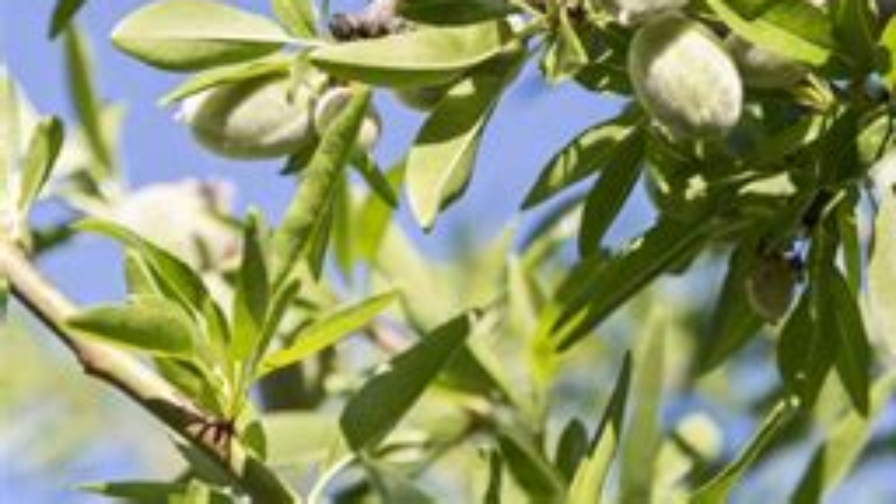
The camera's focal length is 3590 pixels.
Operator: Distance between the spot at pixel <782, 211> and the green leaf at <414, 54> please
Use m.
Robot: ~0.094 meters
Operator: Camera-to-spot at pixel <257, 99> range? Use m.
Robot: ~0.738 meters
Operator: Camera-to-green leaf at <414, 54> range? Use m.
Robot: ~0.674 meters
Operator: What's the distance to the spot at pixel <691, 26> from the camera position? Use m.
Robot: ~0.679 meters
Operator: i need the depth for the spot at pixel <169, 337>
Use m.
Robot: ~0.696 meters
Operator: Estimate depth: the spot at pixel <782, 211>. Use m.
Robot: ~0.730 meters
